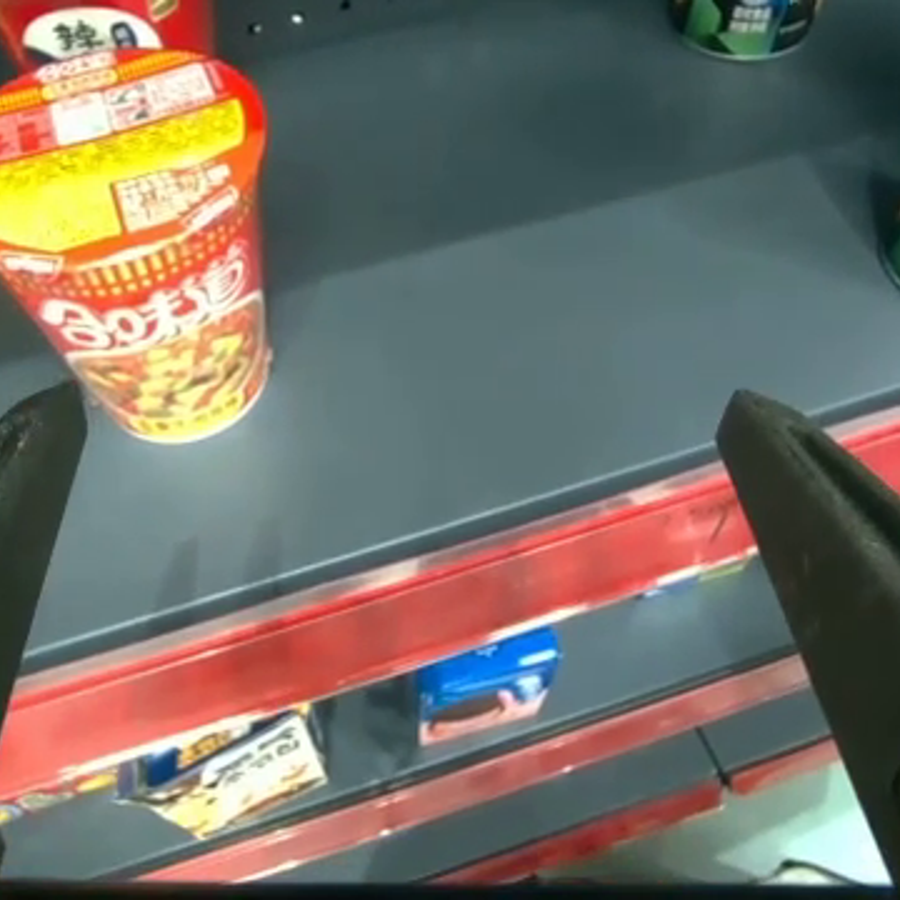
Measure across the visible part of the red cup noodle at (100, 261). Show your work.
Actual size ≈ 10.9 cm
Edges: (96, 54), (104, 407)
Apparent size = √((104 − 96)² + (407 − 54)²) = 353 px
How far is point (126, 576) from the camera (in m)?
0.275
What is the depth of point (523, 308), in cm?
32.5
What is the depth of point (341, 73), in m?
0.410
